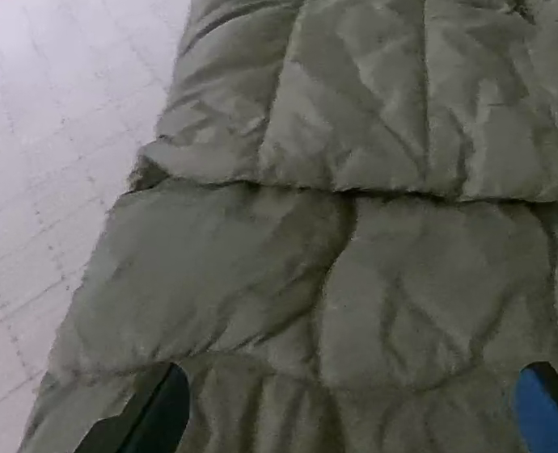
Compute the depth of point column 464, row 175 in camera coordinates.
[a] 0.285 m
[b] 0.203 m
[b] 0.203 m
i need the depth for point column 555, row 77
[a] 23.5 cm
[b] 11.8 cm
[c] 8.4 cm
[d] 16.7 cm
[a] 23.5 cm
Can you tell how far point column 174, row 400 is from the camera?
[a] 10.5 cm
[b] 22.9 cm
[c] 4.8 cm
[a] 10.5 cm
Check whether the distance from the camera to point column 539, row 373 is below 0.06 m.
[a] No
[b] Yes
[a] No
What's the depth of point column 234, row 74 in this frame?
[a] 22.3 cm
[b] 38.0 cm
[a] 22.3 cm
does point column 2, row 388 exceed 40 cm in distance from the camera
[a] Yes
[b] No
[b] No
